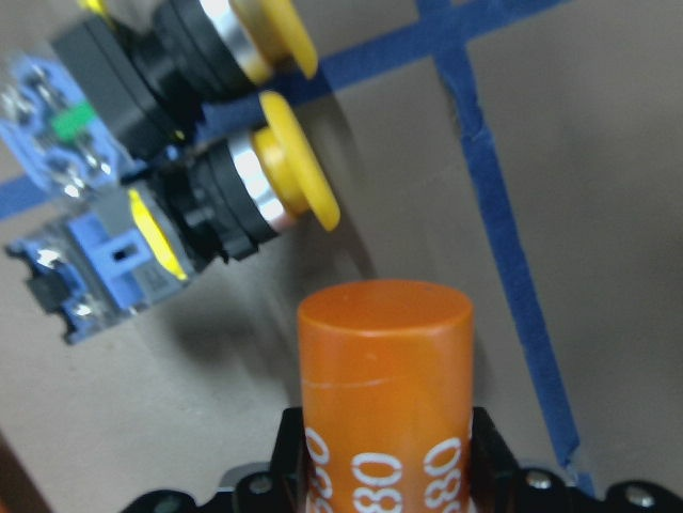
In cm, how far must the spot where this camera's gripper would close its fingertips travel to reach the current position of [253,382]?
4.7

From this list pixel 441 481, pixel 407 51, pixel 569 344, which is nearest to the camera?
pixel 441 481

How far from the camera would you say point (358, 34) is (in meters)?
0.146

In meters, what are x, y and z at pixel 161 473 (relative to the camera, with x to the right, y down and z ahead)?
(-0.064, 0.075, 0.173)

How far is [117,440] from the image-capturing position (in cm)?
16.9

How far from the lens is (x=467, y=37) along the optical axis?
148 millimetres

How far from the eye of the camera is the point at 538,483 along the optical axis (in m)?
0.105

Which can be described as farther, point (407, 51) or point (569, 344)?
point (569, 344)

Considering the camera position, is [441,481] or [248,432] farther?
[248,432]

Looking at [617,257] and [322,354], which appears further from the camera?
[617,257]

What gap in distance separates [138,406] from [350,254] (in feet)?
0.290

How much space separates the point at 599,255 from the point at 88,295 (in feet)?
0.510

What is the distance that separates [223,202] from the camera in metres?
0.125

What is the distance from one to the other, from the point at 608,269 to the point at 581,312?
0.017 meters

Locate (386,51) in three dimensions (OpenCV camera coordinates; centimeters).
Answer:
(1.3, -6.2, 14.8)

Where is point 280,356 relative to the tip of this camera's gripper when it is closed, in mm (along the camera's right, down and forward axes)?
(-34, -25, 6)

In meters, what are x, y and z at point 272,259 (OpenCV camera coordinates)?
(-0.023, 0.000, 0.159)

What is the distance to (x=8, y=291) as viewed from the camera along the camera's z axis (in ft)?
0.517

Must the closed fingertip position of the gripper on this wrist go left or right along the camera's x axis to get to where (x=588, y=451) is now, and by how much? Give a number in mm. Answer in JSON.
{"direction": "right", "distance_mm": 76}

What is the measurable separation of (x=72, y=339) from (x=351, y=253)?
8.3 centimetres

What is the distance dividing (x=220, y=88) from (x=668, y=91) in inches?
5.37

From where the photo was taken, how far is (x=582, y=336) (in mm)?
170

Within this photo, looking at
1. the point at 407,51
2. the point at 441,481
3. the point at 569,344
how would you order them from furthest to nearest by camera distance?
the point at 569,344 > the point at 407,51 > the point at 441,481

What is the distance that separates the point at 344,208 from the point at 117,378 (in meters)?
0.094

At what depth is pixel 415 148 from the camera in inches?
6.06

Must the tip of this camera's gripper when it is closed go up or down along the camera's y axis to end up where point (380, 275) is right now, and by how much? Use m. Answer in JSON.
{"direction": "up", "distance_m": 0.052}

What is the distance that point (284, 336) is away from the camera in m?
0.165
